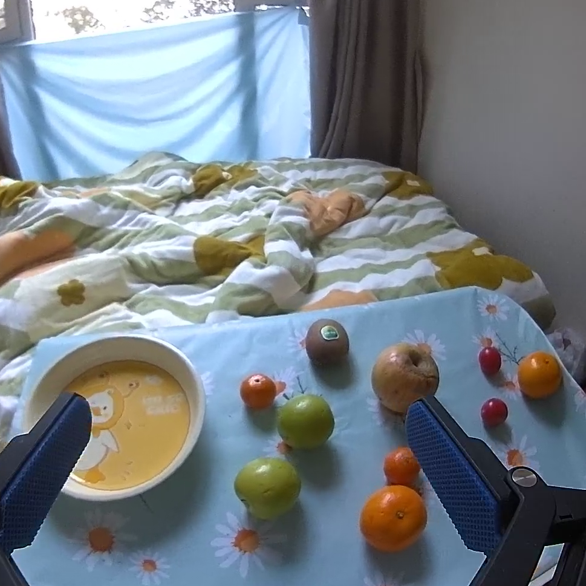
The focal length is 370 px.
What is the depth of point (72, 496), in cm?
29.5
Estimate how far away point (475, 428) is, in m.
0.333
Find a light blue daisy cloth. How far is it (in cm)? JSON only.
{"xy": [163, 581], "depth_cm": 23.8}
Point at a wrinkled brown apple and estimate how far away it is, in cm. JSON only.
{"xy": [405, 374], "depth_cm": 32.9}
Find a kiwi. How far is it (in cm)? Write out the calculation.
Location: (328, 343)
Edges: (305, 342), (348, 342)
Apparent size = 348 - 305 = 43 px
True size: about 4.9 cm
Distance from the camera = focal length * true size / apparent size = 370 * 4.9 / 43 = 42.2 cm
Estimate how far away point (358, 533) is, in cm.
26.8
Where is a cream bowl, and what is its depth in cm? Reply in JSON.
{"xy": [106, 349], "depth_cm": 41.5}
